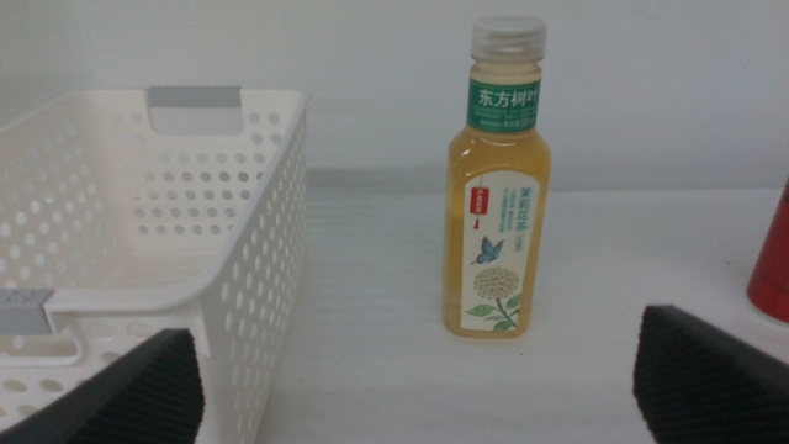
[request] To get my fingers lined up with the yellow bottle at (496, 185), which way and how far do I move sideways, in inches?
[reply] right 2.1 inches
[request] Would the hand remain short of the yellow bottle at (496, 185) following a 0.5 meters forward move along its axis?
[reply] no
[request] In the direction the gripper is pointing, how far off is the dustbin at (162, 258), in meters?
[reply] 0.330 meters
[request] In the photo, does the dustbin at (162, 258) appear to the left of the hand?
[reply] yes
